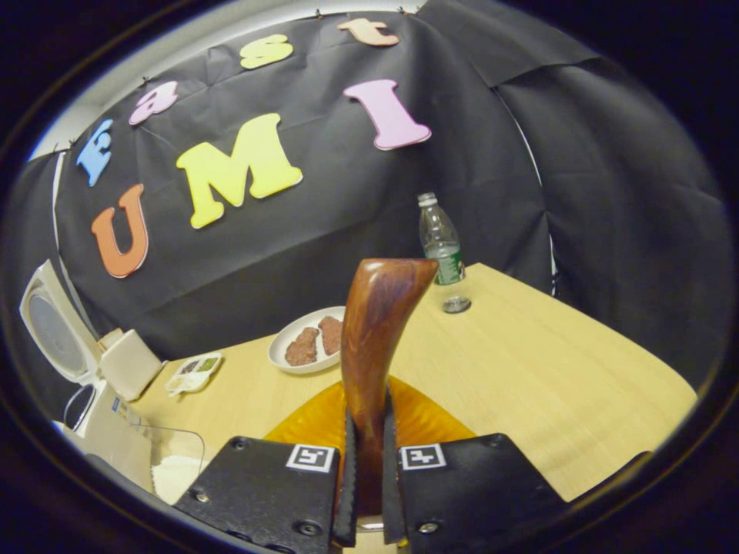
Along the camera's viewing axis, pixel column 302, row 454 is six centimetres out.
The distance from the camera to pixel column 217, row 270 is fifty-nine centimetres.
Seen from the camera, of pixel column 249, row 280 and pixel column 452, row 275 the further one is pixel column 249, row 280.
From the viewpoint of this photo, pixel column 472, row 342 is thirty-two centimetres away.
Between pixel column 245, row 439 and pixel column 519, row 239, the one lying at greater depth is pixel column 519, row 239.
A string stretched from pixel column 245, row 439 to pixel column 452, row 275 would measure thirty-eight centimetres.
